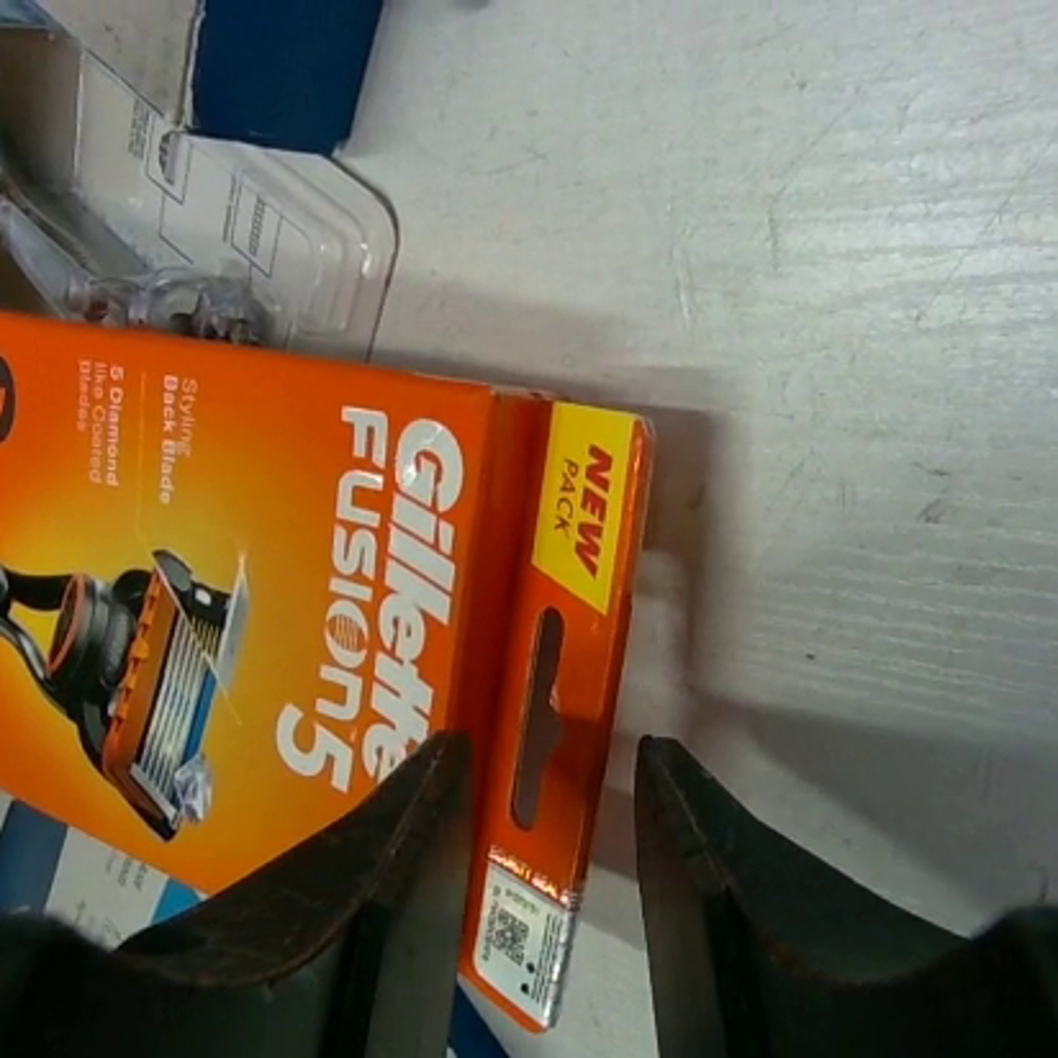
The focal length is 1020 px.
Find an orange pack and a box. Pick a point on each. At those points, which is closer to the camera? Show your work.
Orange pack: pixel (175, 584), depth ≈ 18.2 cm
Box: pixel (237, 70), depth ≈ 16.2 cm
Comparison: 16.2 < 18.2
Answer: box
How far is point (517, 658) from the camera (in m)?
0.161
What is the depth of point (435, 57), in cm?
16.8
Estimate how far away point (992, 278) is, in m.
0.119
